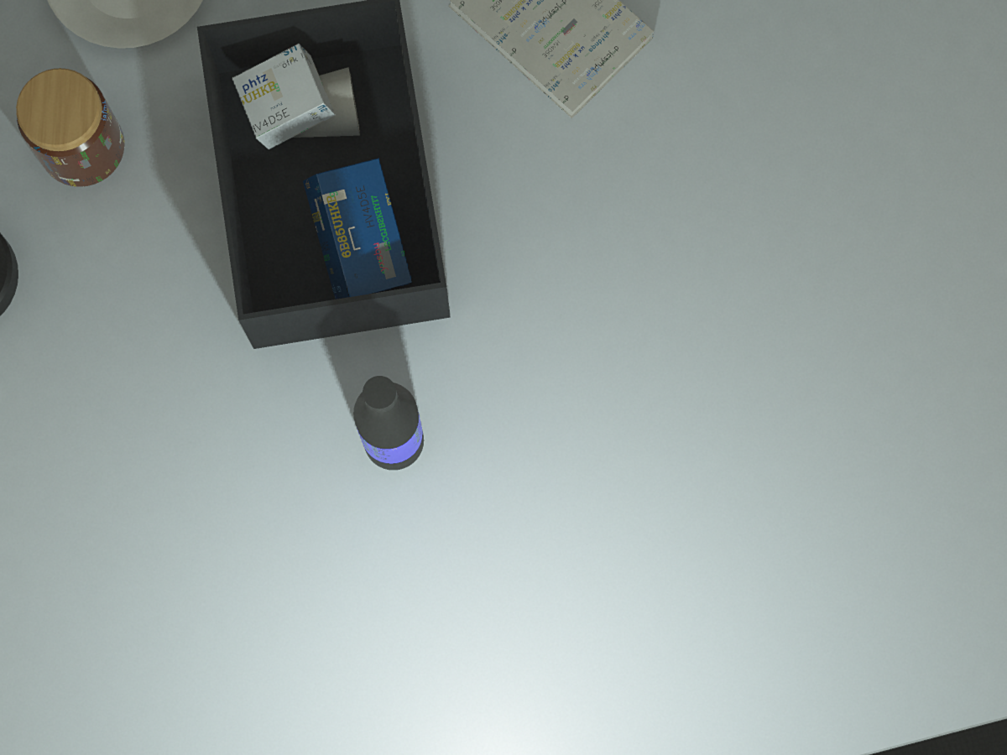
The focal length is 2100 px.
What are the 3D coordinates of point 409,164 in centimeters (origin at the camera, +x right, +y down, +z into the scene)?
(-9.6, -21.8, 214.6)

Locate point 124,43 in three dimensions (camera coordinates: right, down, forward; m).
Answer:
(-0.390, -0.344, 2.160)

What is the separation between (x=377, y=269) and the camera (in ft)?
6.683

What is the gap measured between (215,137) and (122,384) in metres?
0.270

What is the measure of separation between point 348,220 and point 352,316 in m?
0.094

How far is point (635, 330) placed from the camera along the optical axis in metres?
2.110

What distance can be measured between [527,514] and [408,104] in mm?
443

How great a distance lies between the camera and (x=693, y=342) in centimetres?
210.7

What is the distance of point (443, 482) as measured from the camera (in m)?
2.078

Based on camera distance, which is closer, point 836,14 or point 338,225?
point 338,225

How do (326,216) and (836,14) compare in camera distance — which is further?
(836,14)

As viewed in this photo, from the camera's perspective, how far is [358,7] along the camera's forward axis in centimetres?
206.2

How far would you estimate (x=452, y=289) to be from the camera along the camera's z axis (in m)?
2.120

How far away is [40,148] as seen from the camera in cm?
204.4

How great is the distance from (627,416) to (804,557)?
22.2 cm

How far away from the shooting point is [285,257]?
2125mm

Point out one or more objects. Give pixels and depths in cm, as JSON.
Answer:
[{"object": "box", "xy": [357, 230], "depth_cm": 203.2}]
